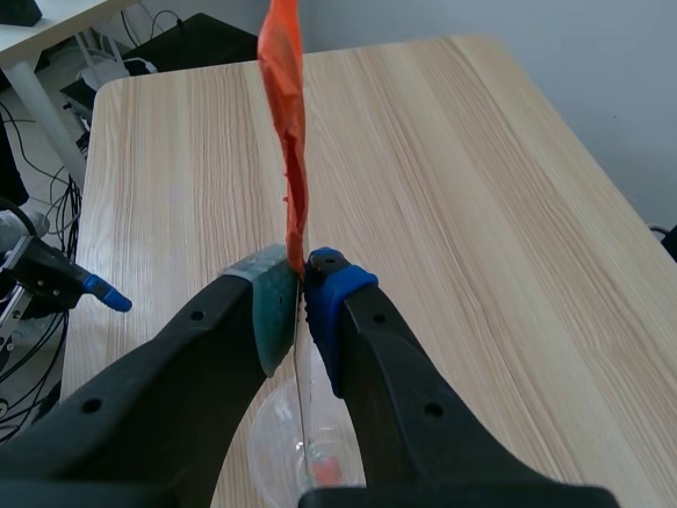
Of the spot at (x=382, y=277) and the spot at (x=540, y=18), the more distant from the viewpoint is the spot at (x=540, y=18).
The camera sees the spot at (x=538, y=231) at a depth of 48.2 cm.
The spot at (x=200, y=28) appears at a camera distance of 121.1 cm.
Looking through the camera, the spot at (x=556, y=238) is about 47.6 cm away.
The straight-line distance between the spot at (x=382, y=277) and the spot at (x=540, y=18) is 71.8 cm.
